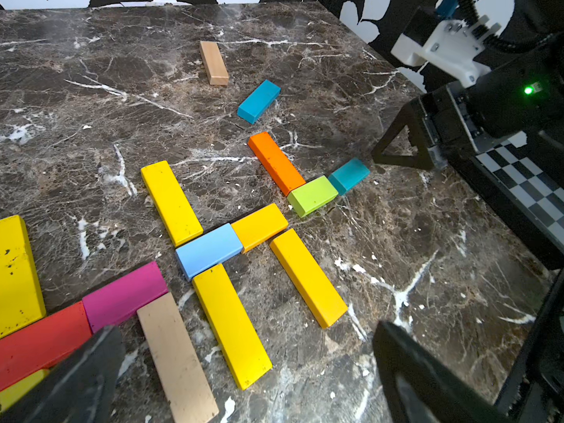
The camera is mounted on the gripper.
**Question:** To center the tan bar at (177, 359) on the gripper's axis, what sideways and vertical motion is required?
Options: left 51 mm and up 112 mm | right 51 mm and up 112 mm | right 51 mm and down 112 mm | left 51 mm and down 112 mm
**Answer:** left 51 mm and down 112 mm

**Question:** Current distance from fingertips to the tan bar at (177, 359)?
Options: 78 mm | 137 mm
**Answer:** 137 mm

